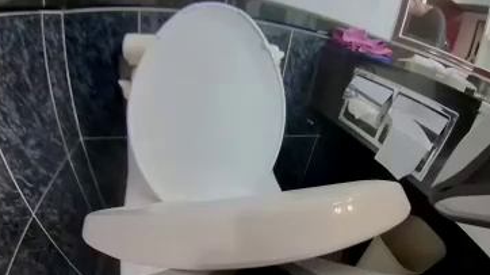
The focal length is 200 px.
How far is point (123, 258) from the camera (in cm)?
8.1
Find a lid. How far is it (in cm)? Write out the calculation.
Location: (206, 111)
Endpoints: (130, 101), (283, 101)
Apparent size = 283 - 130 = 153 px
Real size: about 33.7 cm
Distance from the camera = focal length * real size / apparent size = 200 * 33.7 / 153 = 44.1 cm
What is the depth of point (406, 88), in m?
0.400
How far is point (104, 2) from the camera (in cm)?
40.4
